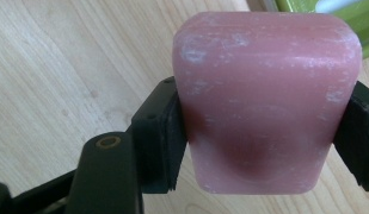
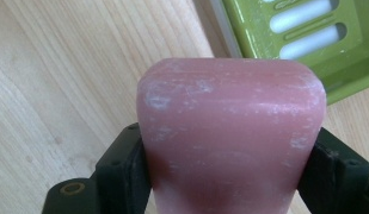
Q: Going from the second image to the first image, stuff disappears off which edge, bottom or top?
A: top
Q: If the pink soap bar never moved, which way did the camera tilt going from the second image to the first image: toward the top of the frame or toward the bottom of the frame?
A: toward the bottom of the frame
